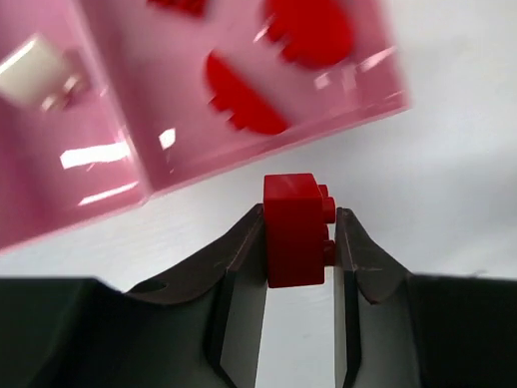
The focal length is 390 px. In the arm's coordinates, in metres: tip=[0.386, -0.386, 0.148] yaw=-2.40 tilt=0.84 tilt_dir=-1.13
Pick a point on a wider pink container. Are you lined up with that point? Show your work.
Wider pink container: pixel (141, 136)
Spot straight below the gripper: (297, 216)
Error right in the image ≈ -0.068 m
Error up in the image ≈ 0.031 m
Image right, in the arm's axes = (cos(yaw), sin(yaw)) = (cos(-2.40), sin(-2.40)) = (-0.737, -0.675)
Image up, in the arm's axes = (-sin(yaw), cos(yaw)) = (0.675, -0.737)
Move = error right × image right + error up × image up = -0.068 × (-0.737, -0.675) + 0.031 × (0.675, -0.737) = (0.071, 0.023) m
Goal = tip + move = (0.386, -0.386) + (0.071, 0.023) = (0.457, -0.363) m
Length of the move = √(0.071² + 0.023²) = 0.075 m
Lined up (within 0.02 m)? 0.075 ≥ 0.02, so no
